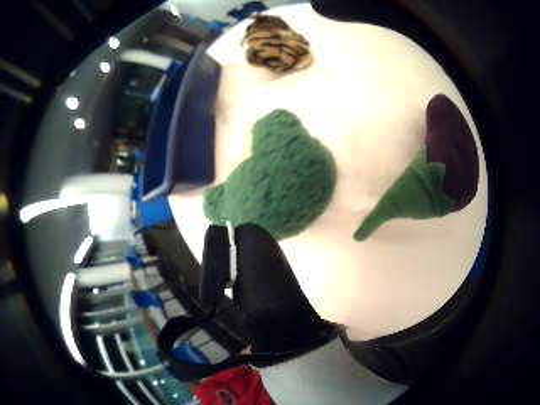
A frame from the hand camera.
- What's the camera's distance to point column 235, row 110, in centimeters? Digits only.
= 22.3
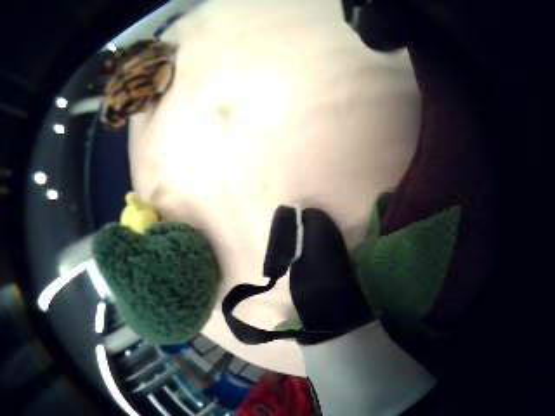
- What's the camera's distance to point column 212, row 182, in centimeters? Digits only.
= 10.6
